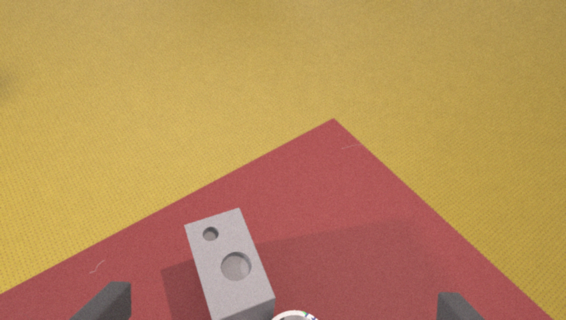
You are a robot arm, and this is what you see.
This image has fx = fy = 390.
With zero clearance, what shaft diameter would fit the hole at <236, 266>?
2.0cm

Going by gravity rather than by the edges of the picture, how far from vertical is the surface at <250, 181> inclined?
90 degrees

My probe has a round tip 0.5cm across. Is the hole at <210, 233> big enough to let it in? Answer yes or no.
yes

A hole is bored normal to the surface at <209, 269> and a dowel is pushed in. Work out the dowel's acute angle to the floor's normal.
0 degrees

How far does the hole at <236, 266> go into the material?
0.5cm

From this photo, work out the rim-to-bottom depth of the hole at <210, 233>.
0.6cm

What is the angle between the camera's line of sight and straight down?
38 degrees

